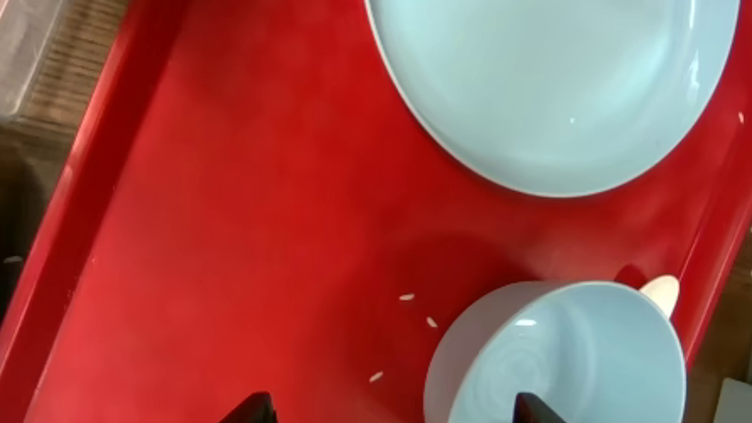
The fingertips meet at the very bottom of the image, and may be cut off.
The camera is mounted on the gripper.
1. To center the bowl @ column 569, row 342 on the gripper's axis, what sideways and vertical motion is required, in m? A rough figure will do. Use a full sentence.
The alignment correction needed for the bowl @ column 569, row 342 in gripper coordinates is 0.08 meters to the right and 0.10 meters down.
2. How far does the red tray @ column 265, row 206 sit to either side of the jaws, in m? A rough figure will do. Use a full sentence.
The side-to-side move that centers the gripper on the red tray @ column 265, row 206 is 0.05 meters to the left.
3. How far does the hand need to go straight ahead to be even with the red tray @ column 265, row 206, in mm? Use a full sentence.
Only counting the approach direction, the red tray @ column 265, row 206 is forward of the fingertip plane by 120 millimeters.
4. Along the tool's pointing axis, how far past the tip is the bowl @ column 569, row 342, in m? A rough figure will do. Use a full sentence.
Ignoring sideways offset, the bowl @ column 569, row 342 is ahead of the fingertips along the gripper's pointing direction by 0.14 meters.
